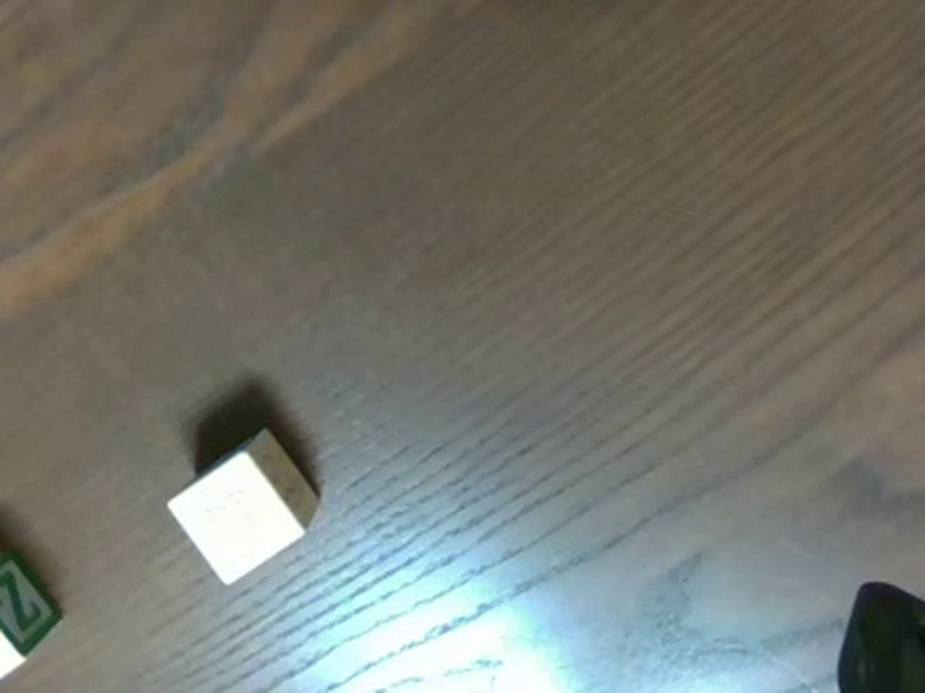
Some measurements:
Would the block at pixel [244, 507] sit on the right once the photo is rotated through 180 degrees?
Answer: Yes.
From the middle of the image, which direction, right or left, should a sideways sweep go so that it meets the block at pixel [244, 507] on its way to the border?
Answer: Left.
